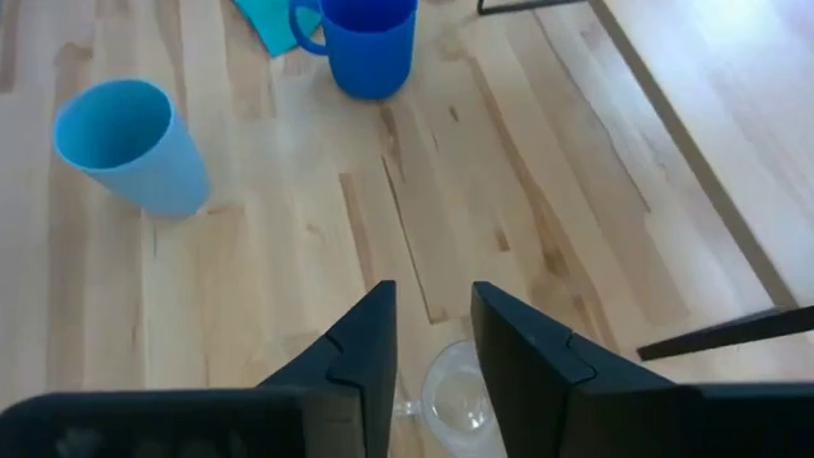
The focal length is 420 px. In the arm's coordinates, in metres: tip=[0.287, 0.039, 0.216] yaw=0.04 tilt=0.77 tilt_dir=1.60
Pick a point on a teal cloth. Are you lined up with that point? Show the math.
Teal cloth: pixel (270, 26)
Where the gripper would land if it went straight down: (413, 371)
Offset right in the image ≈ -0.154 m
Offset up in the image ≈ 0.349 m
Image right, in the arm's axes = (cos(yaw), sin(yaw)) = (cos(0.04), sin(0.04)) = (0.999, 0.040)
Image up, in the arm's axes = (-sin(yaw), cos(yaw)) = (-0.040, 0.999)
Move = offset right × image right + offset up × image up = -0.154 × (0.999, 0.040) + 0.349 × (-0.040, 0.999) = (-0.168, 0.342) m
New position = tip + move = (0.287, 0.039) + (-0.168, 0.342) = (0.119, 0.381) m
Length of the move = √((-0.168)² + 0.342²) = 0.381 m
Lined up (within 0.02 m)? 0.381 ≥ 0.02, so no
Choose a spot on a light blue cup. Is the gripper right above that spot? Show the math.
Light blue cup: pixel (122, 140)
Where the gripper would land if it went straight down: (413, 371)
Offset right in the image ≈ -0.232 m
Offset up in the image ≈ 0.164 m
Image right, in the arm's axes = (cos(yaw), sin(yaw)) = (cos(0.04), sin(0.04)) = (0.999, 0.040)
Image up, in the arm's axes = (-sin(yaw), cos(yaw)) = (-0.040, 0.999)
Move = offset right × image right + offset up × image up = -0.232 × (0.999, 0.040) + 0.164 × (-0.040, 0.999) = (-0.238, 0.155) m
New position = tip + move = (0.287, 0.039) + (-0.238, 0.155) = (0.049, 0.194) m
Length of the move = √((-0.238)² + 0.155²) = 0.284 m
Lined up (within 0.02 m)? 0.284 ≥ 0.02, so no
